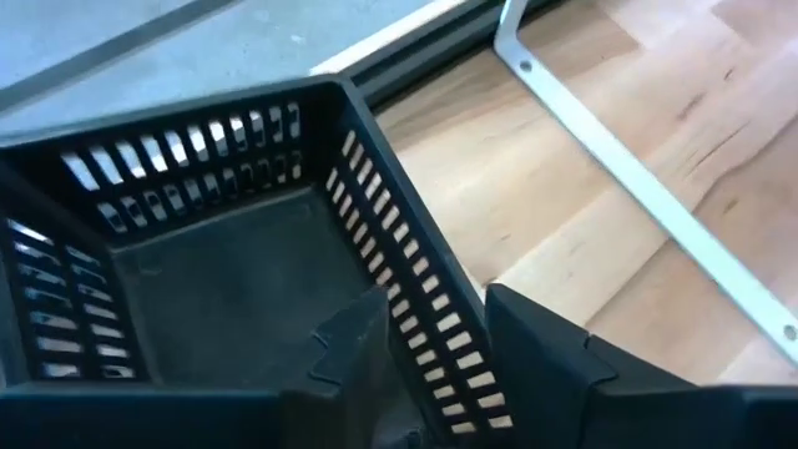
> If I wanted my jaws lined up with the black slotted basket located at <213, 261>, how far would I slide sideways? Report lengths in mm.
left 87mm
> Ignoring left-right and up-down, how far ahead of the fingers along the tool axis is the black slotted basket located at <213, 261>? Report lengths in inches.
~2.0in
